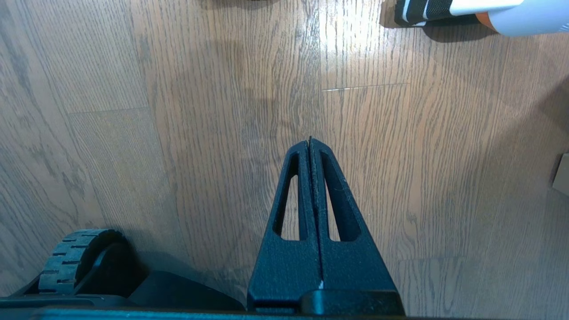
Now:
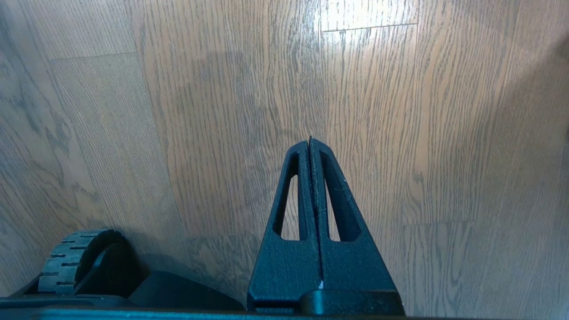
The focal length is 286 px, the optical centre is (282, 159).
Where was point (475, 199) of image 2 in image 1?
[465, 237]
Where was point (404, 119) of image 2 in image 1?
[399, 167]
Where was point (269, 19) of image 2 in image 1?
[274, 80]
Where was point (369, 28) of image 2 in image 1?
[366, 88]
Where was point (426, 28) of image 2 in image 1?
[419, 87]
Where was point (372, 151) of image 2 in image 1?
[369, 195]
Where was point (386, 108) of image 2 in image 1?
[382, 157]
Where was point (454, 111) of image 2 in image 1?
[445, 159]
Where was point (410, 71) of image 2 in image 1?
[403, 125]
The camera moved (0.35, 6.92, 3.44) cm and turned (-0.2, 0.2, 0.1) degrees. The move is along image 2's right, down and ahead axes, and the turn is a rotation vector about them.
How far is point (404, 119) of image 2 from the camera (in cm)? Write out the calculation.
Match in image 1: (399, 167)
Lens distortion: small
Without the rotation = (399, 167) rotated by (0.2, -0.2, -0.1) degrees = (398, 166)
Disparity in y = 166 - 119 = 47 px
Pixels from centre = 166 - 159 = 7 px
Depth = (focal length * move down - pixels from centre * move ahead) / disparity = (286 * 6.92 - 7 * 3.44) / 47 = (1979.12 - 24.08) / 47 = 1955.04 / 47 = 41.6 cm
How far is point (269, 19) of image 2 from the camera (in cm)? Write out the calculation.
Match in image 1: (274, 80)
Lens distortion: small
Without the rotation = (274, 80) rotated by (0.2, -0.2, -0.1) degrees = (273, 79)
Disparity in y = 79 - 19 = 60 px
Pixels from centre = 79 - 159 = -80 px
Depth = (focal length * move down - pixels from centre * move ahead) / disparity = (286 * 6.92 - (-80) * 3.44) / 60 = (1979.12 - (-275.2)) / 60 = 2254.32 / 60 = 37.6 cm
